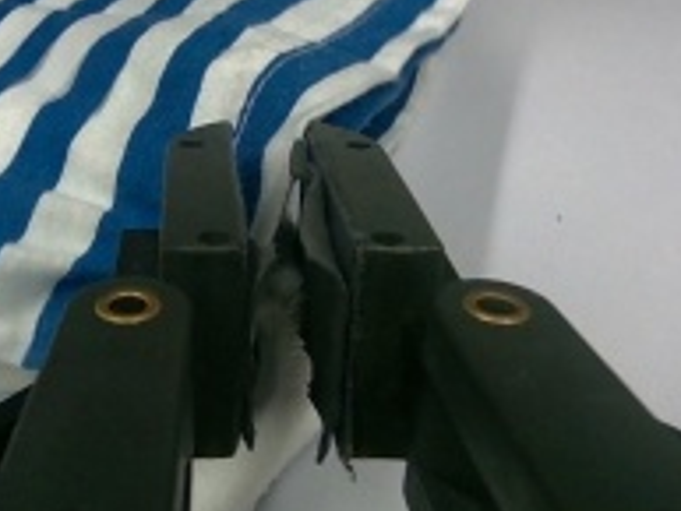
- Range to point 344,301 in centimetres? Answer in JSON.
- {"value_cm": 8.5}
- For this image, determine the depth of point 146,149. Report lengths in centimetres. Answer in JSON.
- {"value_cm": 14.0}
- farther from camera: point 499,294 or point 411,174? Answer in JSON.
- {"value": "point 411,174"}
